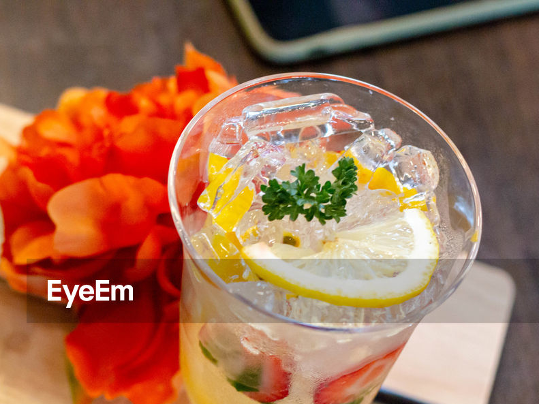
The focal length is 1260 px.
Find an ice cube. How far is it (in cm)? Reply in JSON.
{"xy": [303, 118], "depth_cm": 39.8}
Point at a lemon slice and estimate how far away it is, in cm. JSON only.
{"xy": [356, 263], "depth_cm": 35.9}
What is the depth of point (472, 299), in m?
0.506
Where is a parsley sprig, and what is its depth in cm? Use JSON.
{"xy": [311, 193], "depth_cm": 35.9}
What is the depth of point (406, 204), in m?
0.383
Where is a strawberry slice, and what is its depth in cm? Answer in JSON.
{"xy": [356, 381], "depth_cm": 37.0}
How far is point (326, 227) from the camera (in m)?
0.372
